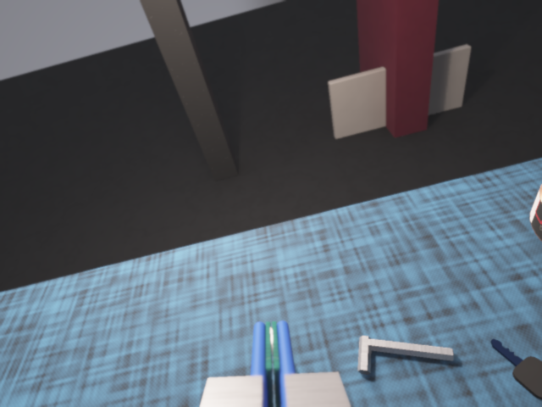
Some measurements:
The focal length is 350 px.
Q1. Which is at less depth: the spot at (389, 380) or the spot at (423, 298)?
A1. spot at (389, 380)

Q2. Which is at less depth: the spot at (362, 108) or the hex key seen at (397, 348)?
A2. hex key seen at (397, 348)

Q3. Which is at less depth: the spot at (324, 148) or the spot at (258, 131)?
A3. spot at (324, 148)

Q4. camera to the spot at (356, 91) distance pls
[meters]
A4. 1.61

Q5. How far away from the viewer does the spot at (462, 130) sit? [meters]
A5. 1.60

